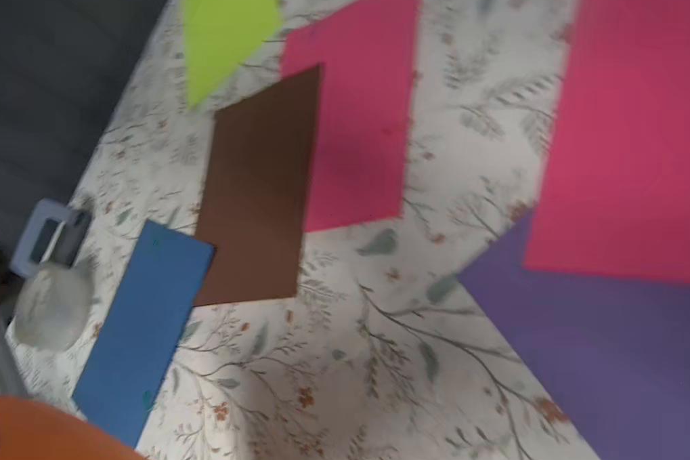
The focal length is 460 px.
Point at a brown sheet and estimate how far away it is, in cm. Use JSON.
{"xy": [261, 148], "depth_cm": 43.4}
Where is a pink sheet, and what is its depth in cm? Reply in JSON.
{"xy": [361, 40], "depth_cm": 39.3}
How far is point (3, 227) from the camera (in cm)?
68.6
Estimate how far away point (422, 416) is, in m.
0.27
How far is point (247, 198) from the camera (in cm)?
42.6
